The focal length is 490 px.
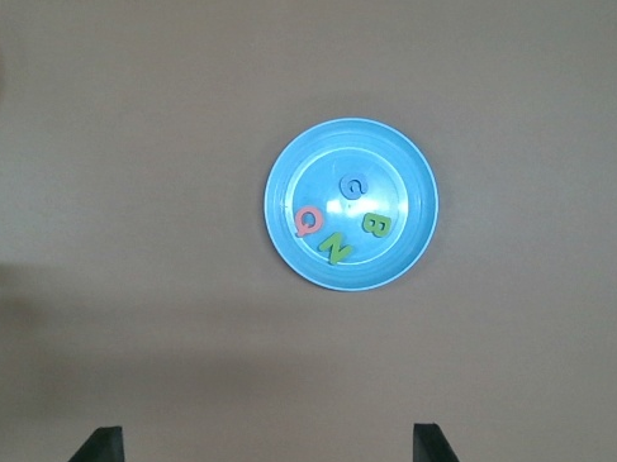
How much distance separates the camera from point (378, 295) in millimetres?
583

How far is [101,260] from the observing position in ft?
1.958

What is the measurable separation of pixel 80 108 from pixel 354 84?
337 millimetres

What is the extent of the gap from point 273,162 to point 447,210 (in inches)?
8.49

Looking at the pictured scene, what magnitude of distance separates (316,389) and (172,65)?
1.411 ft

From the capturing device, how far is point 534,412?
1.872ft

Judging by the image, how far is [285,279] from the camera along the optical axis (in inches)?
23.14

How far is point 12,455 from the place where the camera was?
591 millimetres

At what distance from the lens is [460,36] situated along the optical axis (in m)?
0.592

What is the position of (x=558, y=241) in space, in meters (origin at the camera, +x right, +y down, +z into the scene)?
(0.293, 0.012, 0.578)

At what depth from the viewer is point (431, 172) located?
0.561 meters

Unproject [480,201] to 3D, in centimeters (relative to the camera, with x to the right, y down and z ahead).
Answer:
(20.3, -3.4, 58.3)

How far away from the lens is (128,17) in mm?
607

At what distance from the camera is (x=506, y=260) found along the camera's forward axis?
57.9 centimetres

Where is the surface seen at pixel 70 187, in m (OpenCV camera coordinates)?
(-0.294, -0.053, 0.602)

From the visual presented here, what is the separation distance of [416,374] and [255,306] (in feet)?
0.682

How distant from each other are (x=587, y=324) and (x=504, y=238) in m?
0.140

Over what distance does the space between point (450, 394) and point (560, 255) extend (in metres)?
0.209
